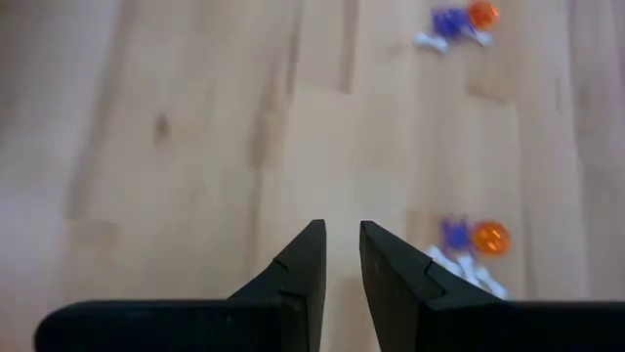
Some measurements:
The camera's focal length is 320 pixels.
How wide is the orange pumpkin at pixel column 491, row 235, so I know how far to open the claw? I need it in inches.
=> 1 in.
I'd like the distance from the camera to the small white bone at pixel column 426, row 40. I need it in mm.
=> 244 mm.
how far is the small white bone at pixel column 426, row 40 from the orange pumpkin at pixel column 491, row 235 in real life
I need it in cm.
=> 15 cm.
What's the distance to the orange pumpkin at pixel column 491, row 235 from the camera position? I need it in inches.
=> 8 in.
